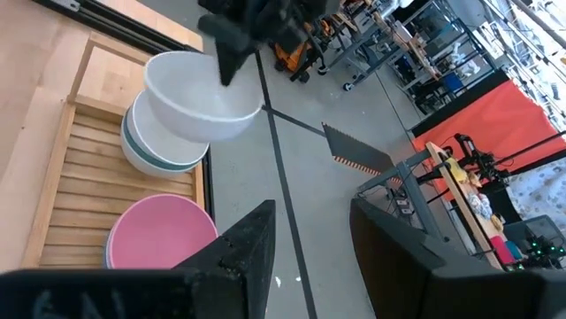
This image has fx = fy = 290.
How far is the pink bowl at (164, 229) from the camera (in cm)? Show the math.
Physical size ≈ 13.9 cm
Edges: (111, 231), (216, 231)
Size in pixels = 216 - 111 = 105 px
Distance = focal length * physical size / size in pixels = 290 * 13.9 / 105 = 38.4 cm
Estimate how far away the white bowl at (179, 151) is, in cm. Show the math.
Physical size ≈ 13.0 cm
Edges: (130, 107), (193, 163)
Size in pixels = sqrt((193 - 130)^2 + (163 - 107)^2) = 84 px
Distance = focal length * physical size / size in pixels = 290 * 13.0 / 84 = 44.9 cm
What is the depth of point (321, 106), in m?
3.142
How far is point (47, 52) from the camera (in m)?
0.526
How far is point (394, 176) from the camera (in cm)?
249.7
